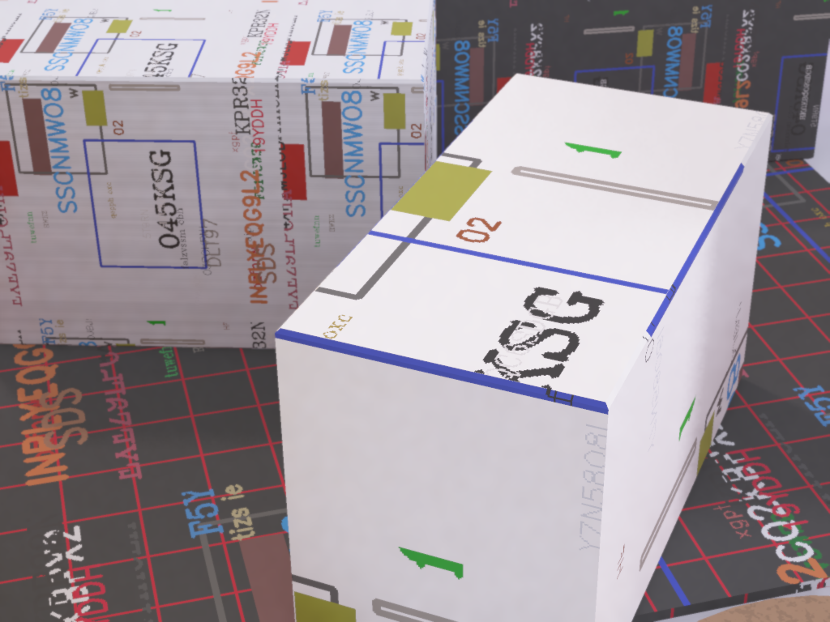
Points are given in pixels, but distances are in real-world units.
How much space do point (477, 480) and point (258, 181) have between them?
128 mm

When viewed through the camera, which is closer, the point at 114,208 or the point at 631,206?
the point at 631,206

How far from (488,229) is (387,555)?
2.61 inches

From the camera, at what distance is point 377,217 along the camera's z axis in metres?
0.38

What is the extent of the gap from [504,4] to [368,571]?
0.21m

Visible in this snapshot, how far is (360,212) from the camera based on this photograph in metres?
0.38

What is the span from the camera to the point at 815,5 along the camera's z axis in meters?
0.47

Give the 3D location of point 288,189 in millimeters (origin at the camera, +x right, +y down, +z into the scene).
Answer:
(-30, -29, 379)

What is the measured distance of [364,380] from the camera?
0.28m

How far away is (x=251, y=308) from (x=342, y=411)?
12.1cm

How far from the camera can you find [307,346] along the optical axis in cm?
27.7

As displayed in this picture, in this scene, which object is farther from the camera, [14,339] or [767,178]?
[767,178]

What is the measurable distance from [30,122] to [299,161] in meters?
0.06

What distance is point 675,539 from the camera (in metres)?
0.34

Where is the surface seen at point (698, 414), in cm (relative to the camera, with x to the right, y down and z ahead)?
(6.1, 2.2, 34.1)

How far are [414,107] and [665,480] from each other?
4.20 inches

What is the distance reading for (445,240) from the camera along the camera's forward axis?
305 millimetres

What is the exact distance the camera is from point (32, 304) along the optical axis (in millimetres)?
400

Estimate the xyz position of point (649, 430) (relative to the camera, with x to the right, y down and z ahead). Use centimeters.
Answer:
(4.4, 2.2, 29.4)

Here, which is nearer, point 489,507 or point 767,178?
point 489,507

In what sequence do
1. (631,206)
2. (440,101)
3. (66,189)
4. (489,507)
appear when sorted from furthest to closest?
1. (440,101)
2. (66,189)
3. (631,206)
4. (489,507)

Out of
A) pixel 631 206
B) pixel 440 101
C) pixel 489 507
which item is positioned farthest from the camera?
pixel 440 101

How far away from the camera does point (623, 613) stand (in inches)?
12.07
